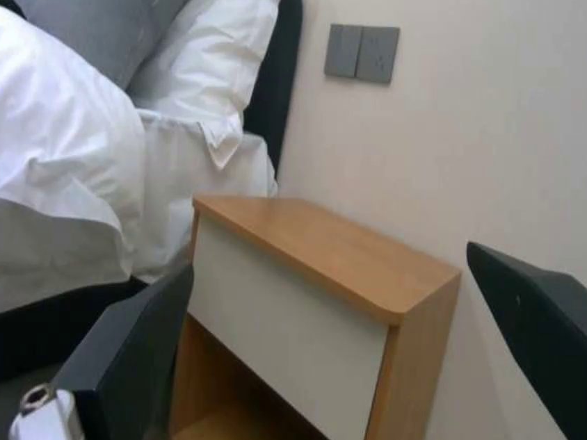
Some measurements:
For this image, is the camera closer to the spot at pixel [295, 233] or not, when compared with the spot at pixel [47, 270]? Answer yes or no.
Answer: no
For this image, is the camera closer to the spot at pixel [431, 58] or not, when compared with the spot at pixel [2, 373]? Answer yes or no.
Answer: no
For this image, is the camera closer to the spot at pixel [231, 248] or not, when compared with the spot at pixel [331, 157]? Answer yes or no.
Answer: yes
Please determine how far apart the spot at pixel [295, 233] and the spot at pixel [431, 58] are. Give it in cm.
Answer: 38.5 centimetres
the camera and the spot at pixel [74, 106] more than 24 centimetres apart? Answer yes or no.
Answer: yes
